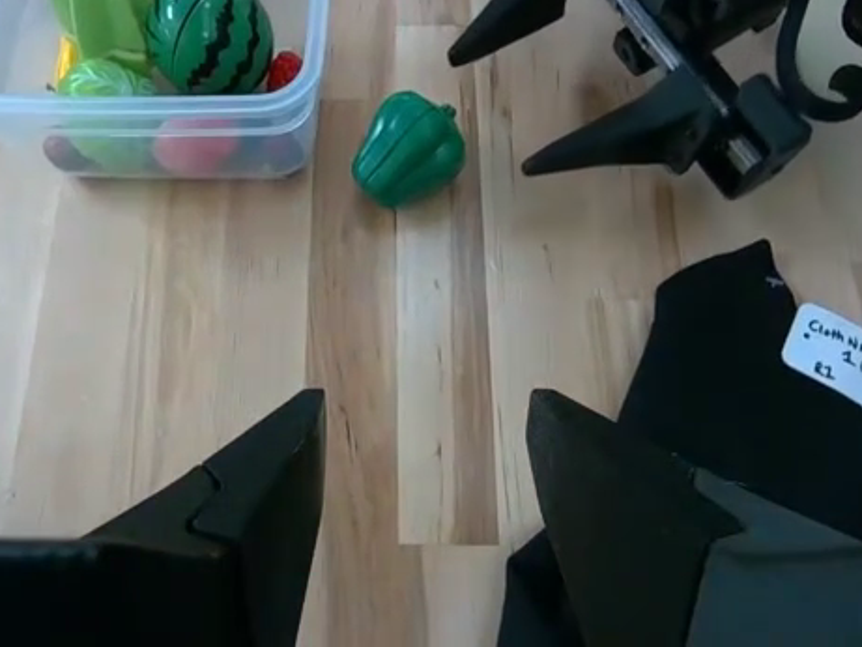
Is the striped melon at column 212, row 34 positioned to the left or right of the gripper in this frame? left
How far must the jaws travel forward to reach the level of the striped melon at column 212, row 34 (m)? 0.211
